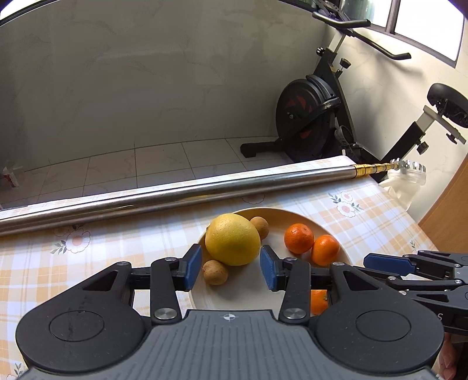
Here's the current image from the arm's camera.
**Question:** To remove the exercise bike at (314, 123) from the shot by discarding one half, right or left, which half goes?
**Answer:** Right

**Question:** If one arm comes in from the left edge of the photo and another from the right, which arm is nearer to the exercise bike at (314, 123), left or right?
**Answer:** Right

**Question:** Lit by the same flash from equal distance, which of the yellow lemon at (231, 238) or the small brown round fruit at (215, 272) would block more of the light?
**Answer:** The yellow lemon

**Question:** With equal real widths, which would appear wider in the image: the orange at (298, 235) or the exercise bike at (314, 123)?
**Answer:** The orange

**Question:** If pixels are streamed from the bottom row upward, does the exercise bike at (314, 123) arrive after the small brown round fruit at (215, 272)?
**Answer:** Yes

